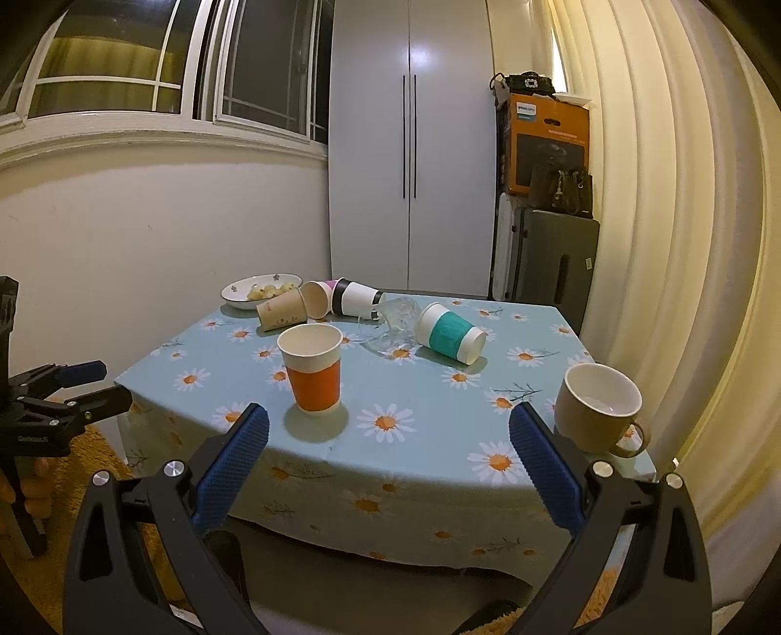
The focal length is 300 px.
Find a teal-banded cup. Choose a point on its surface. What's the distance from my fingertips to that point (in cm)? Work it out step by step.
Where the fingertips would meet: pixel (389, 407), depth ~ 12.9 cm
Teal-banded cup: pixel (450, 334), depth ~ 42.1 cm
Forward = object depth - fingertip depth = 42.1 - 12.9 = 29.2 cm
Right of the fingertips ~ 9.0 cm
Down from the fingertips ~ -2.3 cm
Total distance = sqrt(forward**2 + right**2 + down**2) = sqrt(29.2**2 + 9.0**2 + (-2.3)**2) = 30.6 cm
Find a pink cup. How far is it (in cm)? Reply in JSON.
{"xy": [320, 298], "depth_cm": 55.8}
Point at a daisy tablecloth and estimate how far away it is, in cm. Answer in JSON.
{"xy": [430, 406], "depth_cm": 35.2}
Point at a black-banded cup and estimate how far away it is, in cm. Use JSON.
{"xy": [355, 298], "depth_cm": 55.8}
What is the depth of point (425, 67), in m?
1.267
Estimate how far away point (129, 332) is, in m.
0.587
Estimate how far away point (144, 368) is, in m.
0.395
